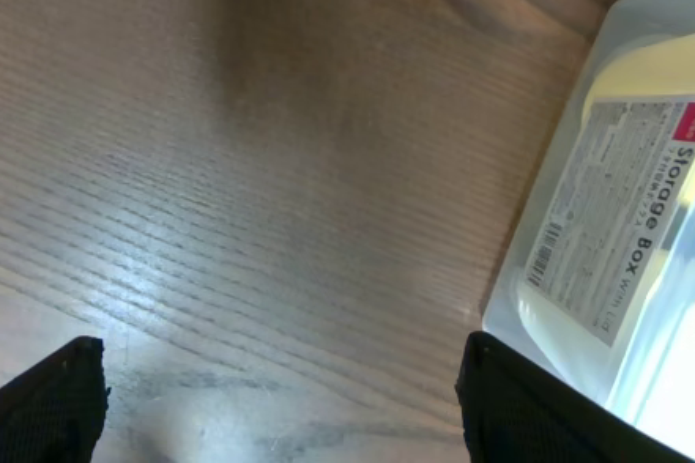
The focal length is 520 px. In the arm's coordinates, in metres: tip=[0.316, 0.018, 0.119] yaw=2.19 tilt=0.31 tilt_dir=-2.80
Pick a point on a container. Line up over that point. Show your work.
Container: pixel (654, 177)
Spot straight below the gripper: (244, 215)
Error right in the image ≈ 0.122 m
Error up in the image ≈ 0.027 m
Image right, in the arm's axes = (cos(yaw), sin(yaw)) = (cos(2.19), sin(2.19)) = (-0.580, 0.814)
Image up, in the arm's axes = (-sin(yaw), cos(yaw)) = (-0.814, -0.580)
Move = error right × image right + error up × image up = 0.122 × (-0.580, 0.814) + 0.027 × (-0.814, -0.580) = (-0.093, 0.084) m
Target = tip + move = (0.316, 0.018) + (-0.093, 0.084) = (0.223, 0.102) m
Distance to move = √((-0.093)² + 0.084²) = 0.125 m
Already lined up (within 0.02 m)? 0.125 ≥ 0.02, so no
